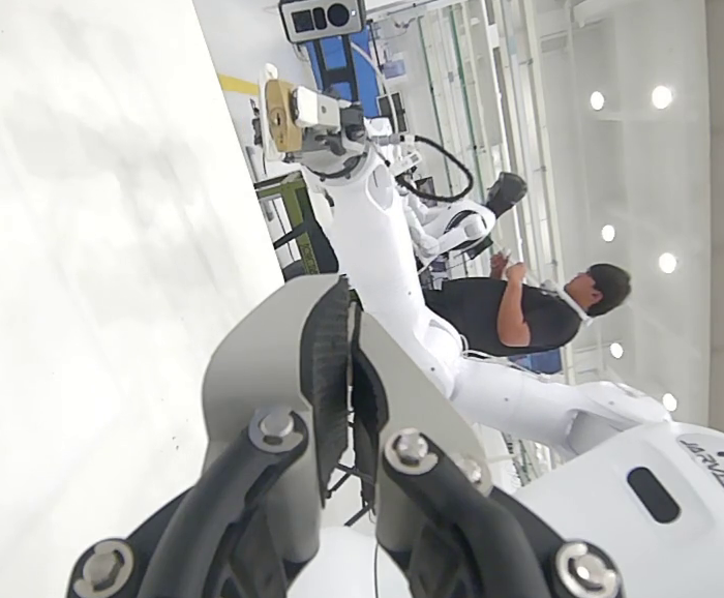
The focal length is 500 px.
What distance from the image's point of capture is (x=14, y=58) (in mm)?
337

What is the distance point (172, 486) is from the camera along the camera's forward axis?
0.406m

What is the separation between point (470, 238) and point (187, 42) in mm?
2184

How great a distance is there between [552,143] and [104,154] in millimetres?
5685

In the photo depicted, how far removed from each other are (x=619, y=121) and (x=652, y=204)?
880 millimetres

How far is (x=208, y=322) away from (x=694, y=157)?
4.732 metres

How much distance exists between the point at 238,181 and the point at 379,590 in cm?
60.9

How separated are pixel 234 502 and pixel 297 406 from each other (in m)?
0.024

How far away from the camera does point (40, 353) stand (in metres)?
0.298

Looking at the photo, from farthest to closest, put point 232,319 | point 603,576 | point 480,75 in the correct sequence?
point 480,75
point 232,319
point 603,576

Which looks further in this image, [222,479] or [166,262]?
[166,262]

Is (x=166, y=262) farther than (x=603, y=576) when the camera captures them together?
Yes

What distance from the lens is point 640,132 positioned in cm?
456.8

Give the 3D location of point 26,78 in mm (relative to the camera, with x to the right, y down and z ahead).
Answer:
(-238, -157, 344)

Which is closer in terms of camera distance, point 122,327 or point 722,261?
point 122,327

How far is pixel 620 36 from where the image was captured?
4497 millimetres

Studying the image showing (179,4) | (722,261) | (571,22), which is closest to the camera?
(179,4)

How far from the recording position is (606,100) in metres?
4.861

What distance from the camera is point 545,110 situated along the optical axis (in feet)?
17.401

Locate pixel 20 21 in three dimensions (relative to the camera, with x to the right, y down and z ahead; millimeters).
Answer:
(-248, -202, 349)

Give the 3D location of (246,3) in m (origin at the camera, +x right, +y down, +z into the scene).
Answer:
(-0.947, -2.426, 4.081)

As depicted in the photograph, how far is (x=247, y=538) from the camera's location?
76 mm

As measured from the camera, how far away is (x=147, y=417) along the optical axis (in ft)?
1.296
